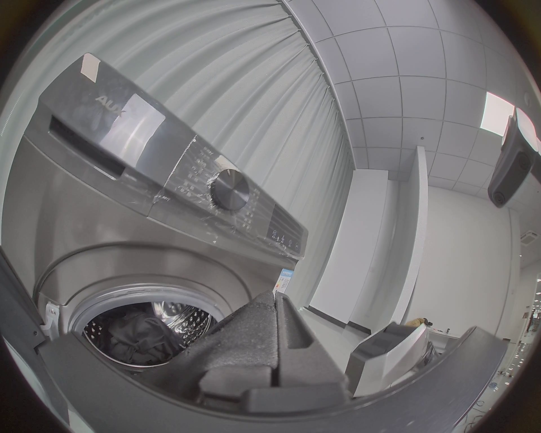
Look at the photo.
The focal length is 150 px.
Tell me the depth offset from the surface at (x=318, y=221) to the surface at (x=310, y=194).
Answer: roughly -265 millimeters
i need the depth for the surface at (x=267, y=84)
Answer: roughly 848 millimeters
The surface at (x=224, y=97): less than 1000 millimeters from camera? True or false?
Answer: true
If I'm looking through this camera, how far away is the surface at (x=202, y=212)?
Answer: roughly 182 millimeters
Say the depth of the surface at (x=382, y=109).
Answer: roughly 1371 millimeters
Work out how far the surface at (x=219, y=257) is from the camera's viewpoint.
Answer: roughly 217 millimeters
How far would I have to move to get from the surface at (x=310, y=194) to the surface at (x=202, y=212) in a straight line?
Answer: roughly 1437 millimeters
